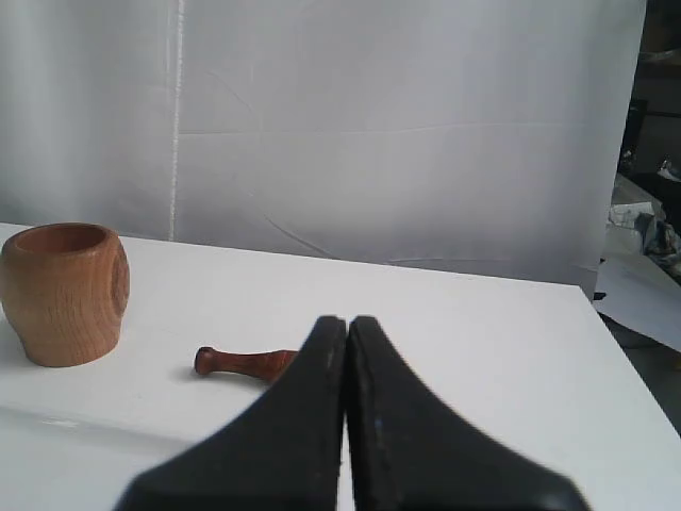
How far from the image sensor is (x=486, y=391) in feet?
1.612

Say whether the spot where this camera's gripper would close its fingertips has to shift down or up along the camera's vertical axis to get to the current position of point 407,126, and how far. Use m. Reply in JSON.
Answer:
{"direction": "up", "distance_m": 0.193}

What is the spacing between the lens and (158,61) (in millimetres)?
768

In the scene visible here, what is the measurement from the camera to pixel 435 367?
0.520 m

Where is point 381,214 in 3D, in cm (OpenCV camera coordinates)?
(6.5, -3.2, 82.1)

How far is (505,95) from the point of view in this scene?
0.734 meters

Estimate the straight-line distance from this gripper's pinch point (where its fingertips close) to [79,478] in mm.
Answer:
335

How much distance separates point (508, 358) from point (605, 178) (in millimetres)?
350

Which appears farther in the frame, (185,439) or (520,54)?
(520,54)

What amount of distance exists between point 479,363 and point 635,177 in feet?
10.878

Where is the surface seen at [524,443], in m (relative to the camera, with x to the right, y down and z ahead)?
(0.150, 0.170, 0.430)

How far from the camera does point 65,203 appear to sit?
856 mm

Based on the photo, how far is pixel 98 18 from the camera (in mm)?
750

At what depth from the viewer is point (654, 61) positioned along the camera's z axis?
10.254 ft

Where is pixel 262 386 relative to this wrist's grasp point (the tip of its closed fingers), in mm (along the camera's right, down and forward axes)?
(-71, 103, 353)

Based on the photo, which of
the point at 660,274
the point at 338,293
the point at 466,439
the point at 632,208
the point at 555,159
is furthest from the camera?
the point at 632,208

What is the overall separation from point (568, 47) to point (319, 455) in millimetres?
757

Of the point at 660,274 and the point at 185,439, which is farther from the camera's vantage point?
the point at 660,274

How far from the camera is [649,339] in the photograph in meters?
0.891

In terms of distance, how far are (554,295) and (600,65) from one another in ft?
1.012

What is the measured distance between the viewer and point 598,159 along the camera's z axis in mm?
737

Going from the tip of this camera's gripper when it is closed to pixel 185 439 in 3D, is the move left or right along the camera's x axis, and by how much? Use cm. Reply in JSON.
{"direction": "left", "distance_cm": 12.1}

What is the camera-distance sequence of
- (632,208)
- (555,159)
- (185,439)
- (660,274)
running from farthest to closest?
(632,208) → (660,274) → (555,159) → (185,439)

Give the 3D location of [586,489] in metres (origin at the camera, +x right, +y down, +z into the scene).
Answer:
(0.182, 0.188, 0.391)

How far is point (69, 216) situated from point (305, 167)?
40.0 centimetres

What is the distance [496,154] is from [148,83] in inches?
20.54

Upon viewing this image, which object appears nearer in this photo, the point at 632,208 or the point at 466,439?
the point at 466,439
